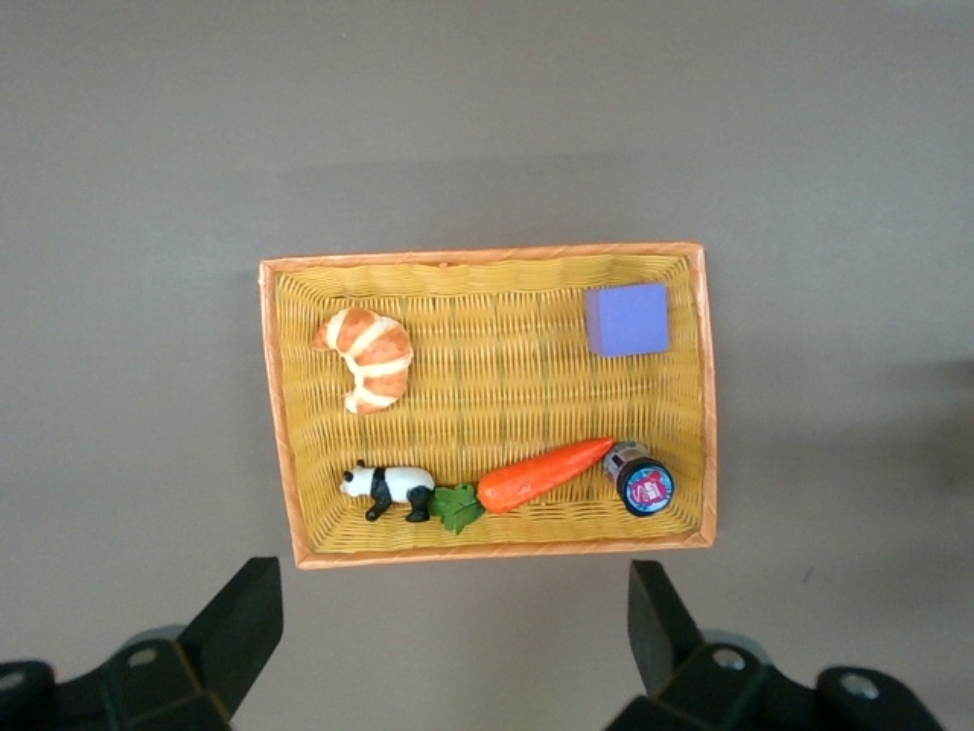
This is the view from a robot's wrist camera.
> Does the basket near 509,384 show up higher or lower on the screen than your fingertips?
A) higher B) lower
A)
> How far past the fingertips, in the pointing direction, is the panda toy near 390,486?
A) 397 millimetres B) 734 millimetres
A)
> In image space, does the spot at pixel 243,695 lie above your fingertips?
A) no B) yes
A)
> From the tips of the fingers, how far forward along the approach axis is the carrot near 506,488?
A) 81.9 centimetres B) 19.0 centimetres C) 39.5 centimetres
C)
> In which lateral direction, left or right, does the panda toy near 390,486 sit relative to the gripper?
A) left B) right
A)
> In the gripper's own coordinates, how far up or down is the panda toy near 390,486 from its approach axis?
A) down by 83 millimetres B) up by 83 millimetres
A)
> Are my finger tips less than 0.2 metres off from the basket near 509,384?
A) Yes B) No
B)
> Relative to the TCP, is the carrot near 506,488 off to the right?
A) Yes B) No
A)
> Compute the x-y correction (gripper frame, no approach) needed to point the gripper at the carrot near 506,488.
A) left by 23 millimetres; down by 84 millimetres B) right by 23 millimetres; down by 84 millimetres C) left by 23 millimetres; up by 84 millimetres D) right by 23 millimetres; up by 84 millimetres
B)
